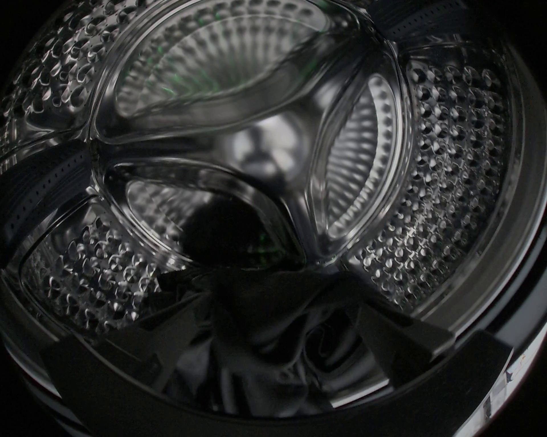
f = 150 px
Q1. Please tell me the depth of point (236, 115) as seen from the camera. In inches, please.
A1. 4.9 in

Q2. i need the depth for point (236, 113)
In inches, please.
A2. 4.9 in

